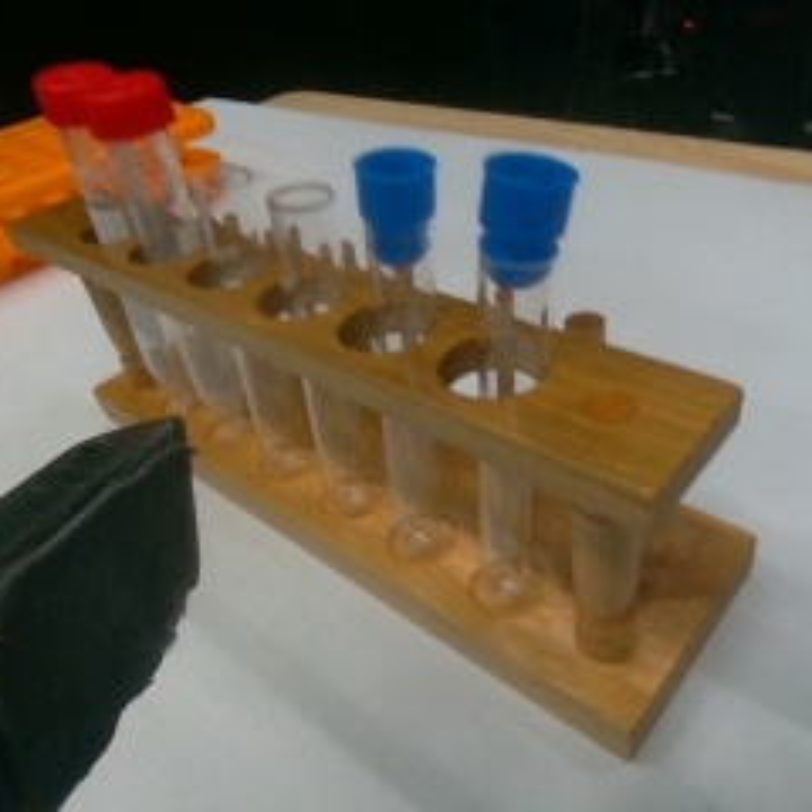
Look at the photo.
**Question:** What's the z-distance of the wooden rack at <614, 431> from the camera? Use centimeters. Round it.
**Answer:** That's 13 centimeters.

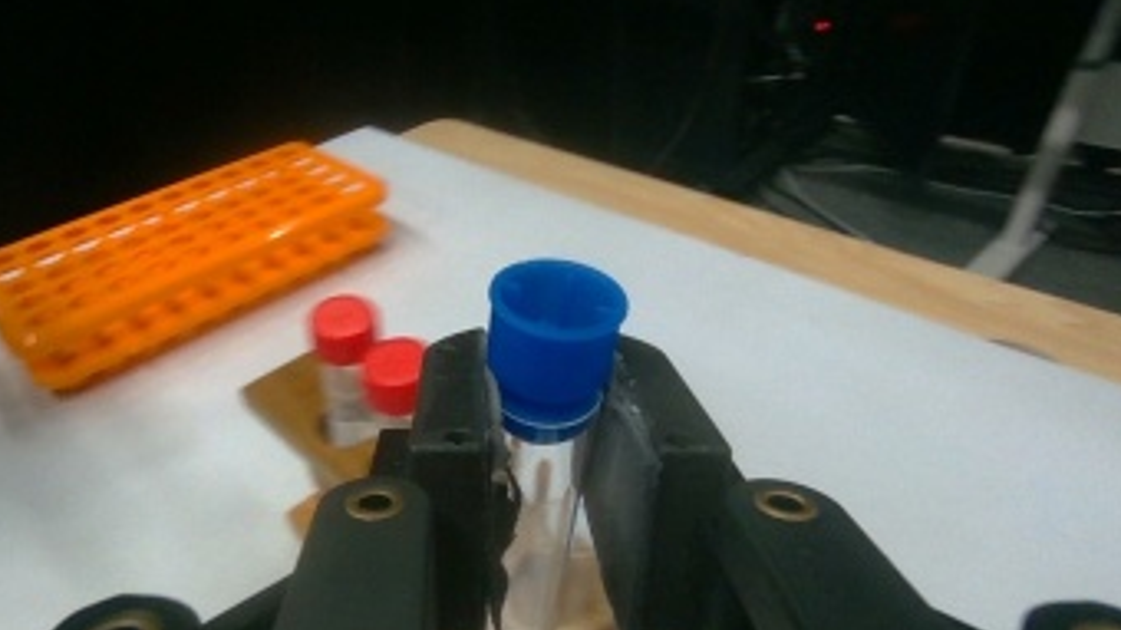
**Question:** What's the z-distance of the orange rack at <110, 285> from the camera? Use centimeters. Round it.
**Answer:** That's 40 centimeters.

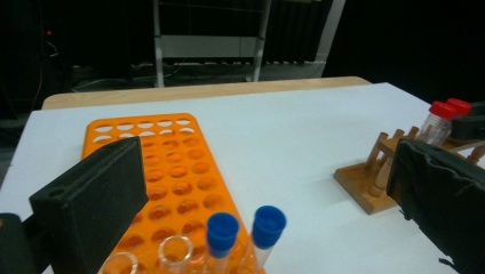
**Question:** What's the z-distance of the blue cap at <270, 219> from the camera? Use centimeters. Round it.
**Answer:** That's 13 centimeters.

